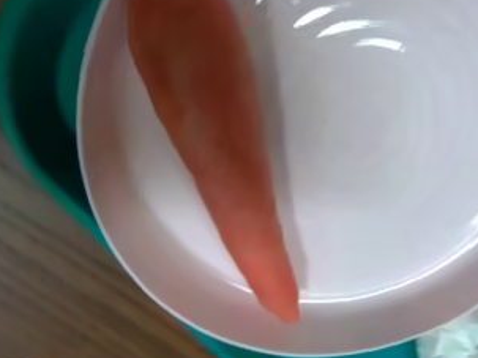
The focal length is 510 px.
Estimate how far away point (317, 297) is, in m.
0.218
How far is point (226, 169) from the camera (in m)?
0.153
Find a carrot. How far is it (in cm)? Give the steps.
Position in the image: (210, 131)
Edges: (181, 155), (264, 121)
Apparent size = √((264 − 181)² + (155 − 121)²) = 90 px
Actual size ≈ 2.7 cm
Distance = focal length × actual size ÷ apparent size = 510 × 2.7 ÷ 90 = 15.3 cm
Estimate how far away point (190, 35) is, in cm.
13.3
